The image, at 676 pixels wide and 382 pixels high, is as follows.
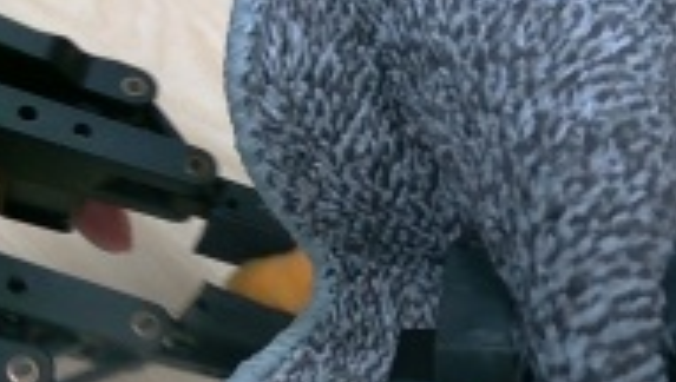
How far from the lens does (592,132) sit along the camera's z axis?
2.98 inches

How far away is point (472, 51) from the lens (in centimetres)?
8.2

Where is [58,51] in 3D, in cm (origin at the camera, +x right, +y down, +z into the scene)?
(-5.9, -3.0, 18.4)

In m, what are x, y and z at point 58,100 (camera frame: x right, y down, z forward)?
(-0.060, -0.020, 0.187)

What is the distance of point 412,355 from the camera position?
0.085 meters

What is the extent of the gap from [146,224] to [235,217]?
0.106 meters

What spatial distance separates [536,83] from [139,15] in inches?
11.72

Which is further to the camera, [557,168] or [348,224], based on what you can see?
[348,224]

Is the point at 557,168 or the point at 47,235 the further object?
the point at 47,235

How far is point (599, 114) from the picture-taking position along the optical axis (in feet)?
0.249

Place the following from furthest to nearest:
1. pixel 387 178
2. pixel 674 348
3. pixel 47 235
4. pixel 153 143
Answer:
1. pixel 47 235
2. pixel 153 143
3. pixel 387 178
4. pixel 674 348

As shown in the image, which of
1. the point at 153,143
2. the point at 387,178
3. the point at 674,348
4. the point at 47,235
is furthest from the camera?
the point at 47,235

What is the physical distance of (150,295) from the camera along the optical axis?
10.61 inches

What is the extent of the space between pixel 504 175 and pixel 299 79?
0.029m

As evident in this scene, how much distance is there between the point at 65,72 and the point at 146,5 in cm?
18.2

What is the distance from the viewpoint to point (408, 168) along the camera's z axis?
9.4 cm

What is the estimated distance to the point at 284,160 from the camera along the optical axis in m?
0.100

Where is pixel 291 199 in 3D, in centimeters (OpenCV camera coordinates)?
(-0.5, 0.1, 10.2)

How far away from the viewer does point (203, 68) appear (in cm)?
32.6

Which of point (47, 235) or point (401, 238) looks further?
point (47, 235)

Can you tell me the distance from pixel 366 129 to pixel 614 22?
0.105 ft

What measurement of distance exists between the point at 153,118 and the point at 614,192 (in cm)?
14.2

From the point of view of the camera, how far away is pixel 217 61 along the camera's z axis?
1.069 ft
